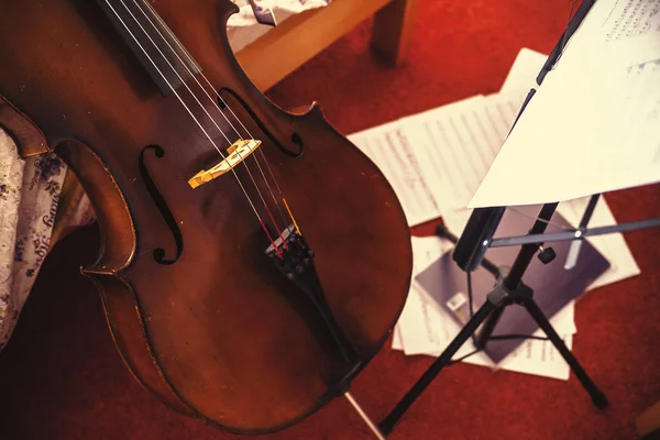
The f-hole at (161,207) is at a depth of 89 cm.
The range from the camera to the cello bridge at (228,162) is 90 cm.
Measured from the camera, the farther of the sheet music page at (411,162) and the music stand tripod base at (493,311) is the sheet music page.
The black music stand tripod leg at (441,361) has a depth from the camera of 105 cm.
